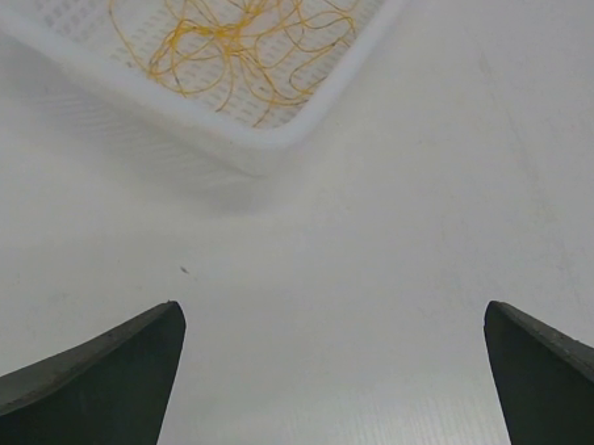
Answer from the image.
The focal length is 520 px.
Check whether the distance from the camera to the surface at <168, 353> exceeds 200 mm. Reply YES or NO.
NO.

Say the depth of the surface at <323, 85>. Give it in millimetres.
334 mm.

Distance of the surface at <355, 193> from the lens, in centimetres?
41.5 cm.

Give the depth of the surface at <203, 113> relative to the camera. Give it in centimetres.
31.3 cm.

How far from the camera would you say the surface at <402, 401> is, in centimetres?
34.0 cm.

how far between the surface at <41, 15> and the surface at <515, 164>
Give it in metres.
0.395 m.

